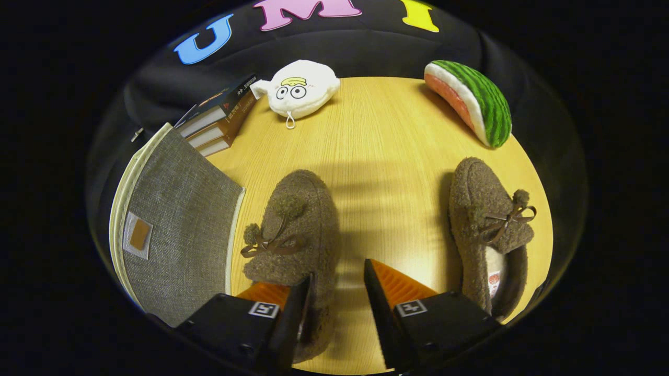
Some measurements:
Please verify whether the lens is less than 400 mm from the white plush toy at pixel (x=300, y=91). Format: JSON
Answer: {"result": true}
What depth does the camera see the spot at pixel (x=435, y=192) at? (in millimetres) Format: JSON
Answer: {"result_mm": 202}
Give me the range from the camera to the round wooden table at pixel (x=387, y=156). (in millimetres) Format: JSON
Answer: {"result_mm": 248}
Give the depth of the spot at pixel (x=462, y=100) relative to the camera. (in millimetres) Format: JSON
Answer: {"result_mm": 206}
